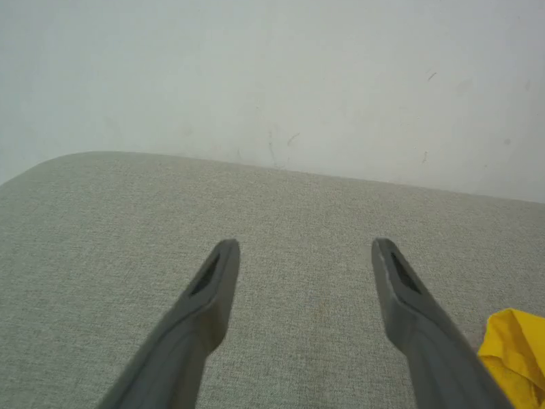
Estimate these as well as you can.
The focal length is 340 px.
Pixel (473, 284) and pixel (326, 54) differ in depth, and the closer of them is pixel (473, 284).
From the viewpoint, pixel (340, 180) is farther than pixel (439, 222) by approximately 0.093 meters.
From the viewpoint of this photo, pixel (486, 323) is 0.230 meters away.
